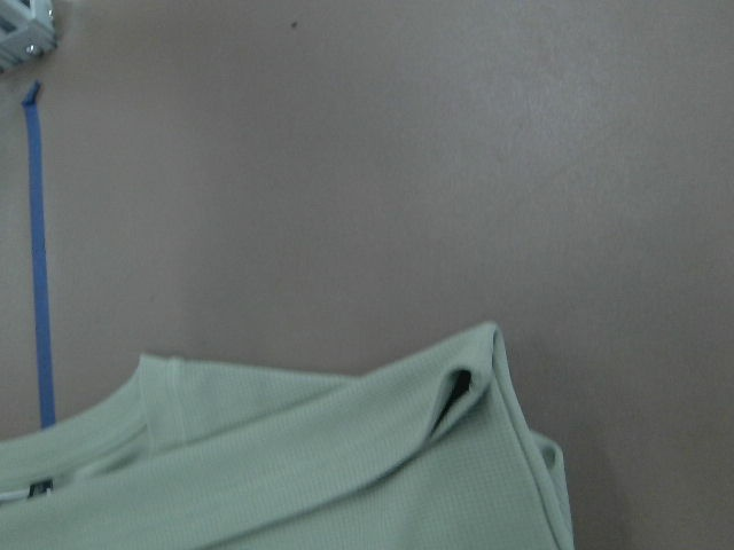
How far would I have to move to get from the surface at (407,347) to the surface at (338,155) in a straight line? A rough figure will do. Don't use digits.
Eleven centimetres.
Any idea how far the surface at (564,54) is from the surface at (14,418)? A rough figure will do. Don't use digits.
Thirty-six centimetres.
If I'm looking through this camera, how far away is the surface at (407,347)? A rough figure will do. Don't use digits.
Twenty-five centimetres.
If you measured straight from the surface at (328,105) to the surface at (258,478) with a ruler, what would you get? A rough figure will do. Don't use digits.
Nineteen centimetres.
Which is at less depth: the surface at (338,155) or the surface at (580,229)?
The surface at (580,229).
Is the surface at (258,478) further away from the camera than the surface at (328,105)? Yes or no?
No.
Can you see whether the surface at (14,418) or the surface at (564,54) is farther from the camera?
The surface at (14,418).
